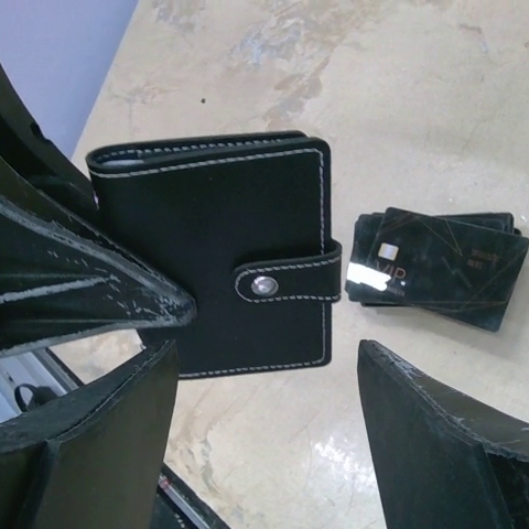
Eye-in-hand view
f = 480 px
the black VIP card at (449, 261) len:
0.084 meters
distance camera to the card holder at (215, 203):
0.158 meters
the black VIP card at (449, 261) camera range:
0.273 meters
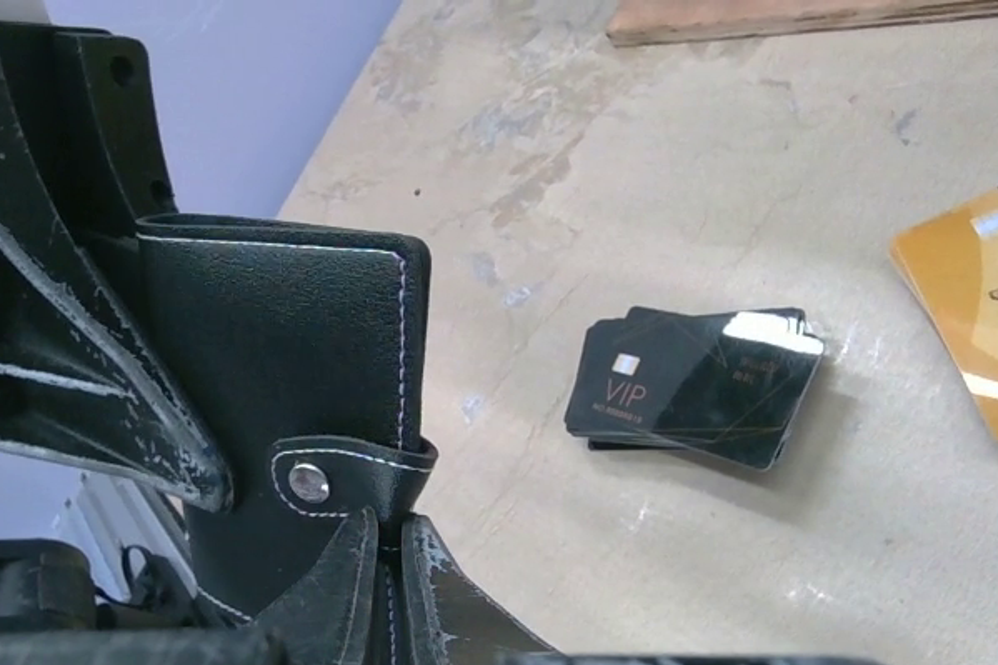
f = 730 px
distance camera to the black VIP card at (692, 382):
0.292 meters
